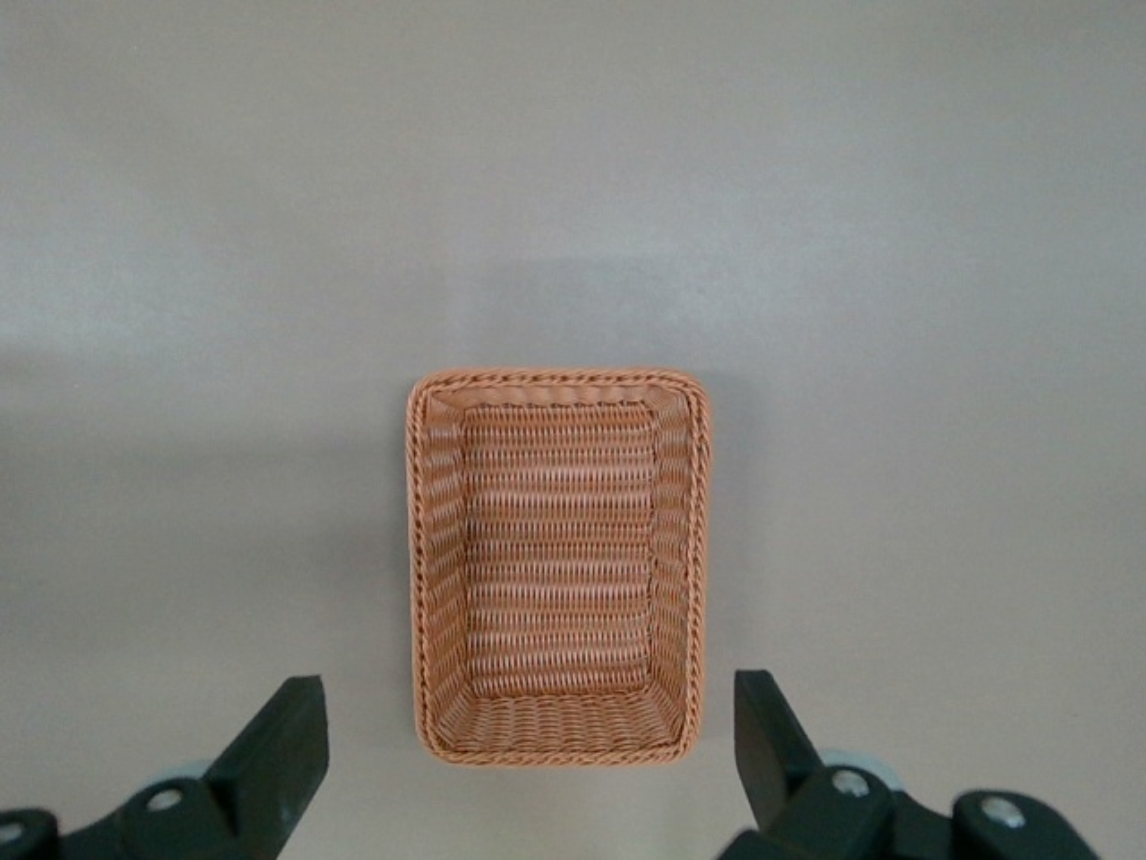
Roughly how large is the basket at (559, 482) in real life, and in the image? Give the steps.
Actual size ≈ 32.3 cm
Opposite edges: (558, 369), (558, 764)
Size in pixels = 764 − 369 = 395 px
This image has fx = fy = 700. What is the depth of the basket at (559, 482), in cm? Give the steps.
Distance = focal length × actual size / size in pixels = 700 × 32.3 / 395 = 57.2 cm
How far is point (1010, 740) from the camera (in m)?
0.645
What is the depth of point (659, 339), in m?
0.607
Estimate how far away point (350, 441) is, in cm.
61.4
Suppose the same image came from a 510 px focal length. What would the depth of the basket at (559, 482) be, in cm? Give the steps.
Distance = focal length × actual size / size in pixels = 510 × 32.3 / 395 = 41.7 cm
